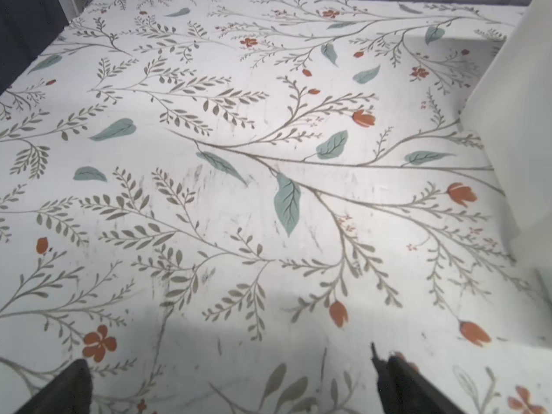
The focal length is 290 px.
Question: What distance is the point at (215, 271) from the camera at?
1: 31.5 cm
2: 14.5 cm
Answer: 2

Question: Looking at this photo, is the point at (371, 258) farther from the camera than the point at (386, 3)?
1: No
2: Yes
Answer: 1

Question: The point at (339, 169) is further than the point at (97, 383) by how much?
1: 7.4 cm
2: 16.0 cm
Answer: 1

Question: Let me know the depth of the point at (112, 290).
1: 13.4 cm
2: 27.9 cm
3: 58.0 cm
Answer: 1

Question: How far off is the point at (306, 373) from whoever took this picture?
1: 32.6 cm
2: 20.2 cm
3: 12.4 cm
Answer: 3

